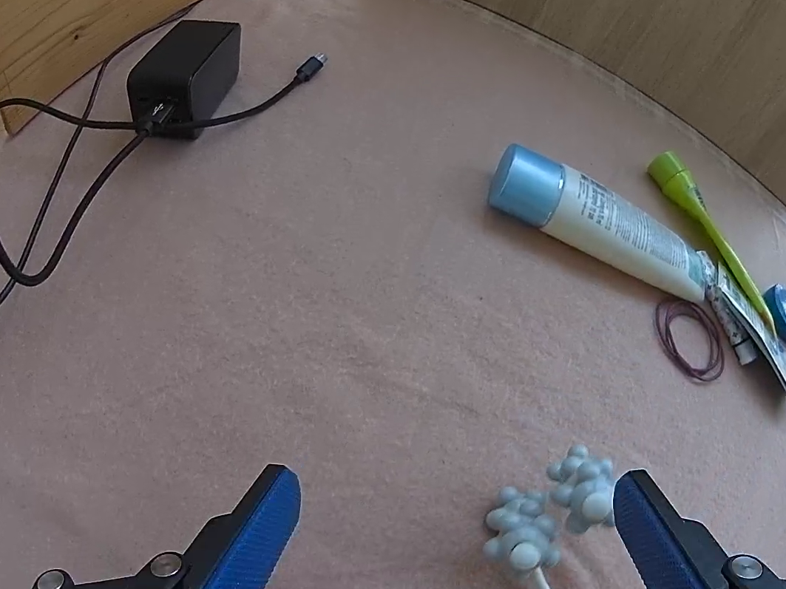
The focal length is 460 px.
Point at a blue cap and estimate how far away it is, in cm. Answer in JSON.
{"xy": [526, 185], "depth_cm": 20.8}
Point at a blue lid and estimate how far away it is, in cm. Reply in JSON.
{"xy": [781, 302], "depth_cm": 28.6}
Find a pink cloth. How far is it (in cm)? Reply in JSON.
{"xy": [305, 285], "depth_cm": 17.4}
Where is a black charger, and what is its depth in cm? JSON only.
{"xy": [189, 72], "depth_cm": 15.1}
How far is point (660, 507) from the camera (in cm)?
8.9
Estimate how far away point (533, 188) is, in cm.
20.9
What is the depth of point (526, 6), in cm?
34.7
